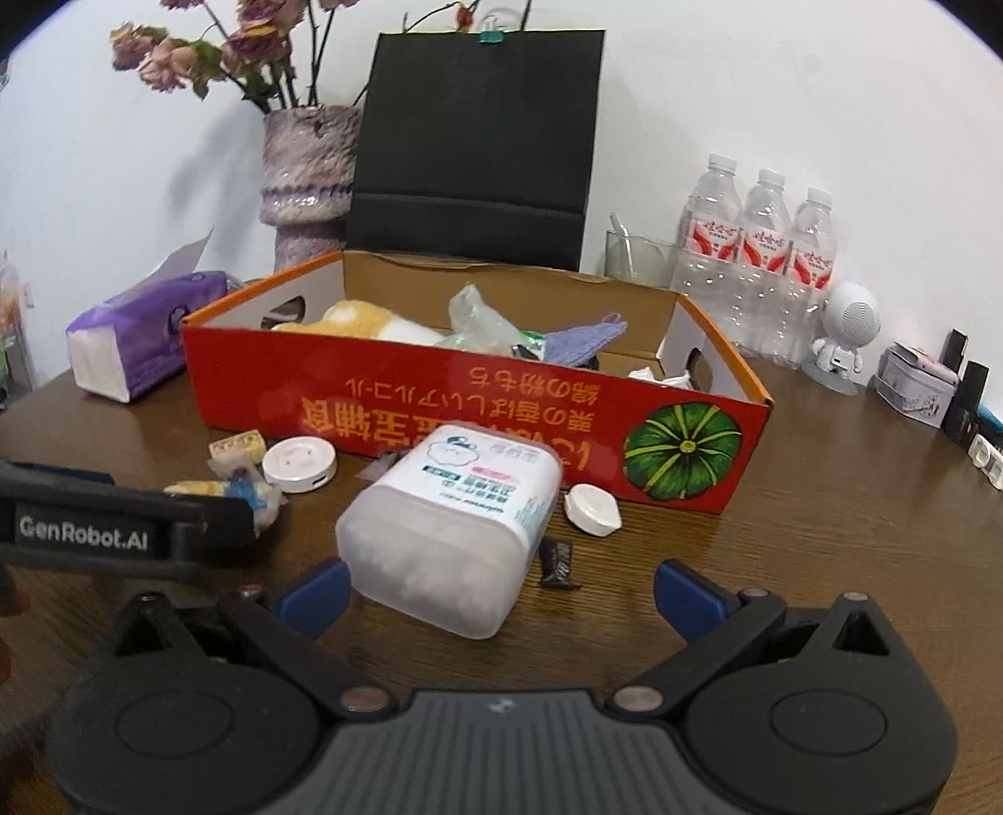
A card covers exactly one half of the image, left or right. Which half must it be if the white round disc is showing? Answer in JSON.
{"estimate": "right"}

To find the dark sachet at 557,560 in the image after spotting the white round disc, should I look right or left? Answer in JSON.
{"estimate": "right"}

